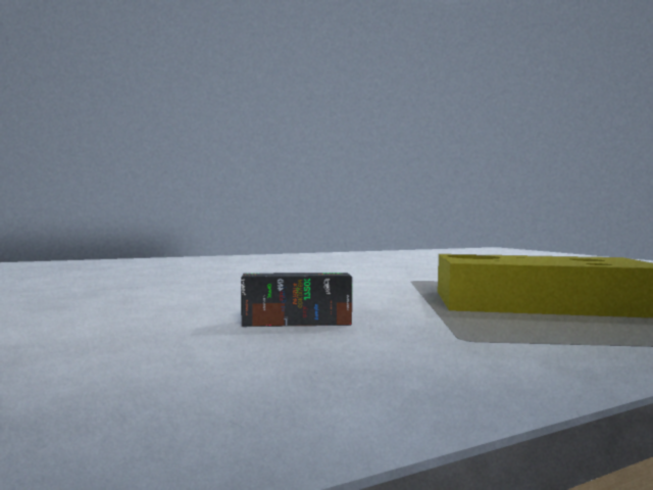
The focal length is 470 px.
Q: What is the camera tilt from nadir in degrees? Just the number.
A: 86
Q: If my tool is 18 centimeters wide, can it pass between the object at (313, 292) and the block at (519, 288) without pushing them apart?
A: No.
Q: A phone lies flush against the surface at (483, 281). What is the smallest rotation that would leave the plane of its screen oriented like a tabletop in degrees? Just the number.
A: 90
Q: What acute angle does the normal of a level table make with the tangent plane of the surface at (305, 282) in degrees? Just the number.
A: 2
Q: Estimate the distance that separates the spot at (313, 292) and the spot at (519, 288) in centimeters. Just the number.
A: 18
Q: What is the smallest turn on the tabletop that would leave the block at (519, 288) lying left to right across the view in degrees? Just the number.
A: 8
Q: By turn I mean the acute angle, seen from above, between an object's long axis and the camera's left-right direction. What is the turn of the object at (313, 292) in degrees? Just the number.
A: 6
